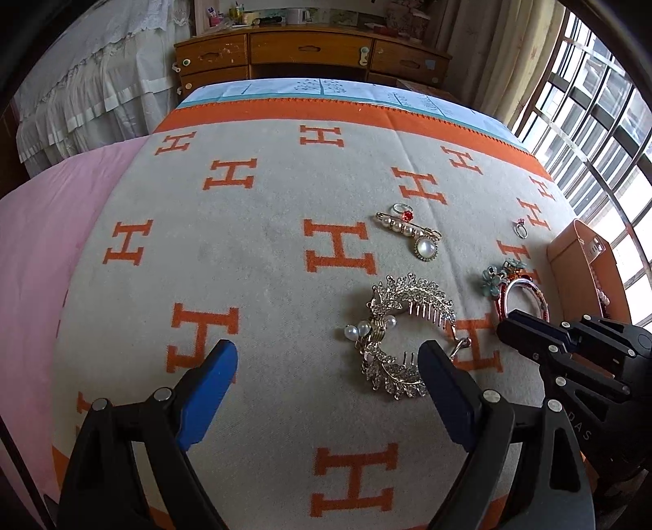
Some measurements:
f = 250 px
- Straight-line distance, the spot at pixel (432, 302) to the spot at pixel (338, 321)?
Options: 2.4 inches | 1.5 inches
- 2.4 inches
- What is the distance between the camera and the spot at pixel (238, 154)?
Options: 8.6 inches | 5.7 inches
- 8.6 inches
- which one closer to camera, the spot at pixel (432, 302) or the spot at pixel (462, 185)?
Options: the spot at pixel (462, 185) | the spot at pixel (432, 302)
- the spot at pixel (432, 302)
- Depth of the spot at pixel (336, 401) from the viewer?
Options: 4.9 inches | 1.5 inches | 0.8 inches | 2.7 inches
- 4.9 inches
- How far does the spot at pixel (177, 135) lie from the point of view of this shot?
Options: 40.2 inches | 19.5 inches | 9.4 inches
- 9.4 inches
